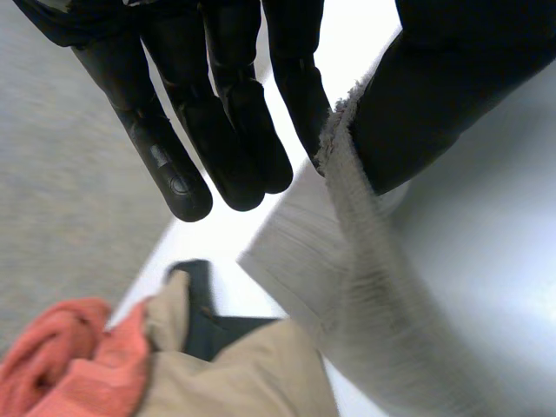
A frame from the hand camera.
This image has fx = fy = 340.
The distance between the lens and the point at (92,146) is 643 mm.
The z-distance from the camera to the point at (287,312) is 343 mm.
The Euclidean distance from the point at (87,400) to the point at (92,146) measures 498 mm.
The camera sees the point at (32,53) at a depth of 573 mm.
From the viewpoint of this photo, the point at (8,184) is 582 mm away.
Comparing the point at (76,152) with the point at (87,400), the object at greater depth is the point at (76,152).
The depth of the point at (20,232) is 603 mm.
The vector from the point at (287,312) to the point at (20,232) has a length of 540 mm.
